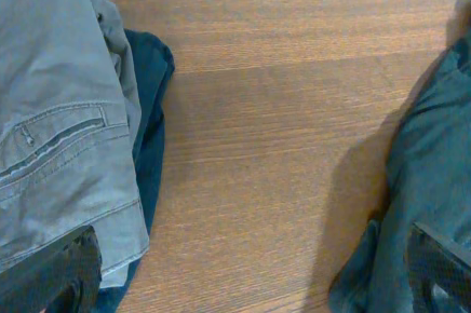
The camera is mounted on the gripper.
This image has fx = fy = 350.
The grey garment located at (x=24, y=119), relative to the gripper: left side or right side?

left

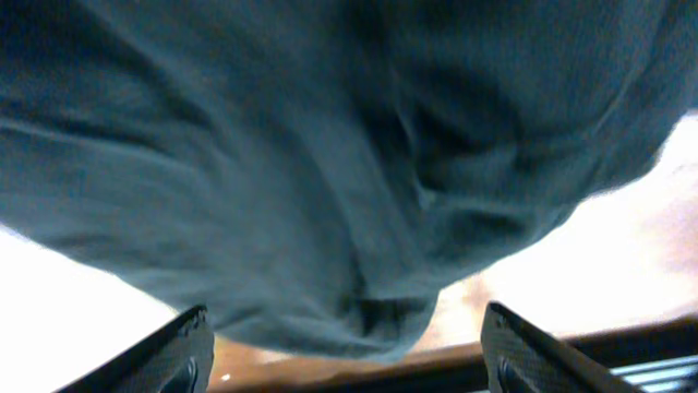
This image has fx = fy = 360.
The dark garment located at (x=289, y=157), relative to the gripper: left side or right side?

left

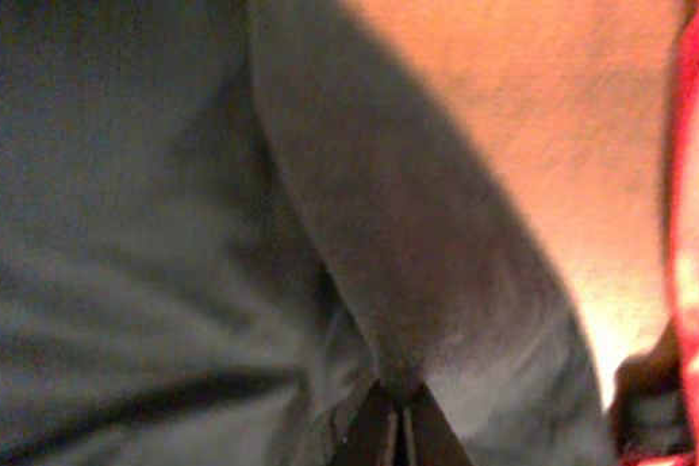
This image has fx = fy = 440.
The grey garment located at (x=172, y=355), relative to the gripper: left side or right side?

left

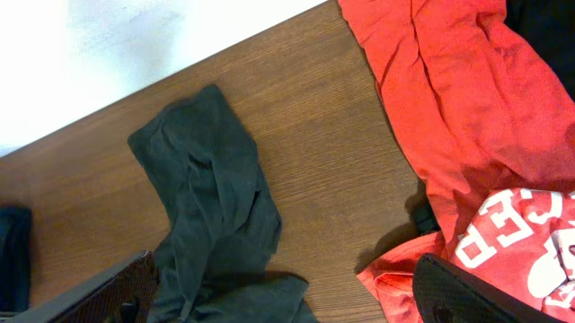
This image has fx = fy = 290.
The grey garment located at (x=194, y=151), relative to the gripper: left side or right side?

left

